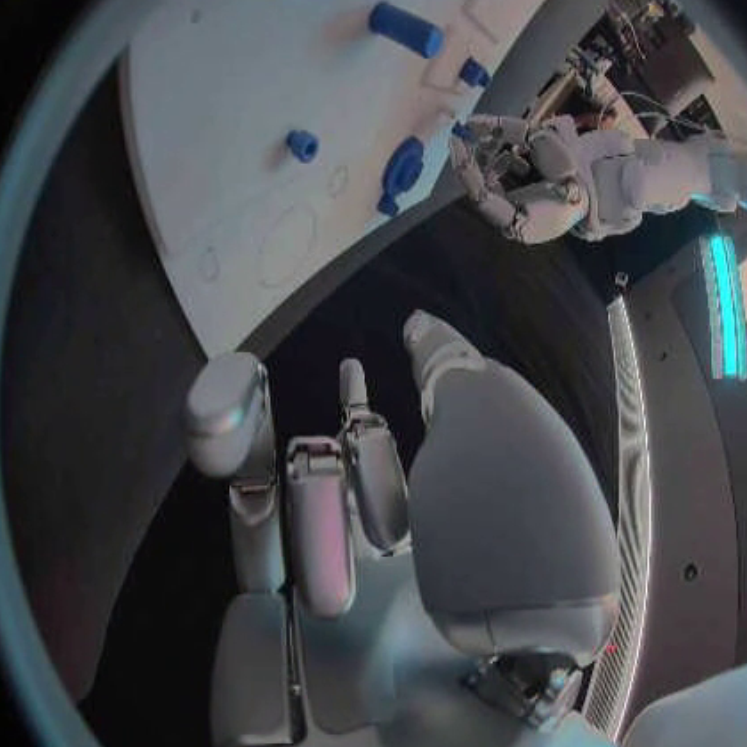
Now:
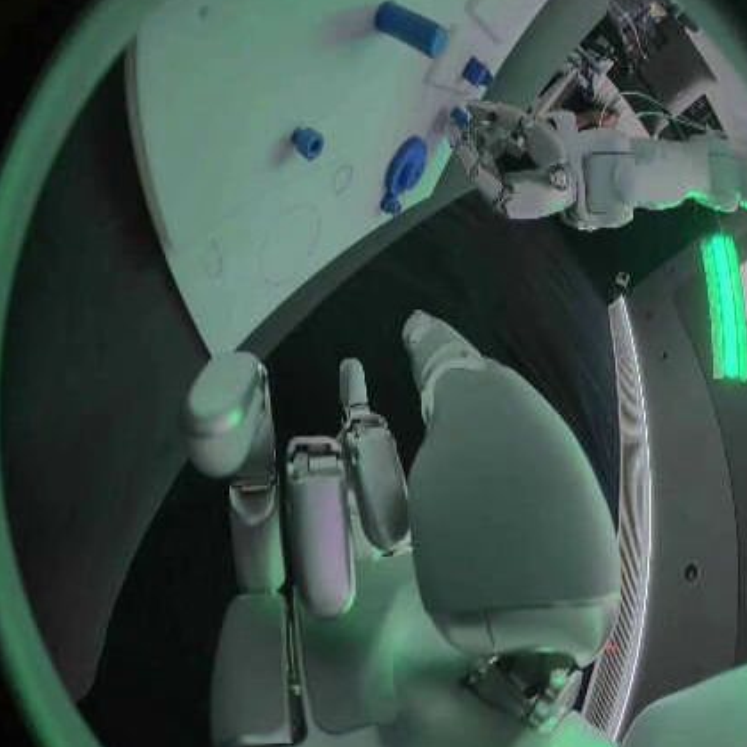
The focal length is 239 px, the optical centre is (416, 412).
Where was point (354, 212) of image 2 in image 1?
[352, 213]
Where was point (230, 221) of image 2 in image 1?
[226, 224]
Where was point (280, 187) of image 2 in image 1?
[276, 190]
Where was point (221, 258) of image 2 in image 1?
[218, 261]
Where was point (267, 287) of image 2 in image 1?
[265, 288]
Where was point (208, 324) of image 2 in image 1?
[206, 326]
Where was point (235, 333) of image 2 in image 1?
[234, 334]
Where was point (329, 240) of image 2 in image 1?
[327, 242]
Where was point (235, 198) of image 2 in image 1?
[232, 201]
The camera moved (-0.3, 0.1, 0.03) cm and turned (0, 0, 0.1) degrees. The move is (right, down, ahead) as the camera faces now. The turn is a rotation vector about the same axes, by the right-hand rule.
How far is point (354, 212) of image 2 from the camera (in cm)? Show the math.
Same point in image 1: (352, 213)
Lens distortion: too large to triangulate
Depth by eye ~ 21.5 cm
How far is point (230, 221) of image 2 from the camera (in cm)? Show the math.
Same point in image 1: (226, 224)
Lens distortion: too large to triangulate
Depth by eye ~ 9.6 cm
